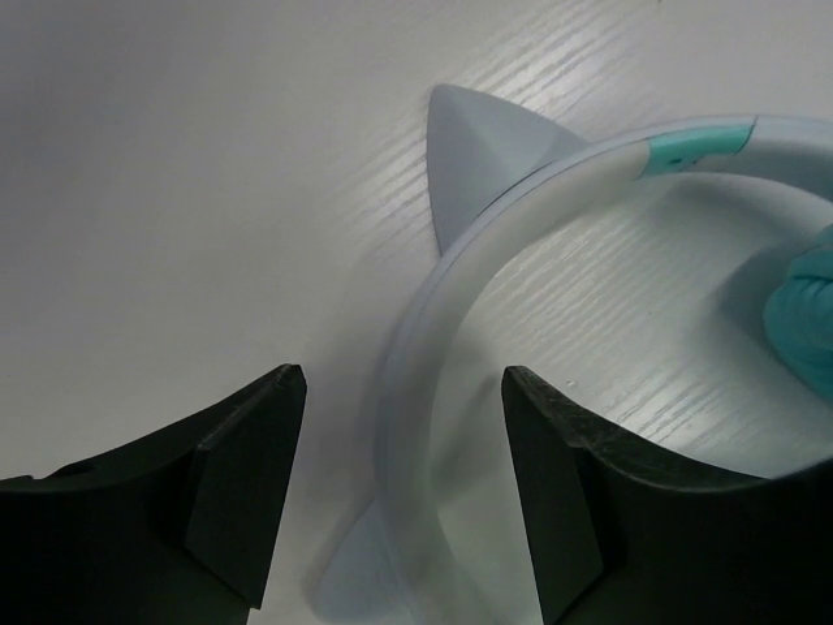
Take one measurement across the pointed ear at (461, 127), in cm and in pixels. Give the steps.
True size ≈ 3.7 cm
Edges: (433, 90), (507, 189)
Size in pixels = √((507 − 433)² + (189 − 90)²) = 124 px
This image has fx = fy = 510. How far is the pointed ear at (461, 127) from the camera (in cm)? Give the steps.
Depth = focal length × true size ÷ size in pixels = 510 × 3.7 ÷ 124 = 15.2 cm
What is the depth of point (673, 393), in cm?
16.0
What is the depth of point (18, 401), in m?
0.157
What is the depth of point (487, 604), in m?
0.166
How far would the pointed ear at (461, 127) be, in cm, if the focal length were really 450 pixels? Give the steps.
Depth = focal length × true size ÷ size in pixels = 450 × 3.7 ÷ 124 = 13.4 cm
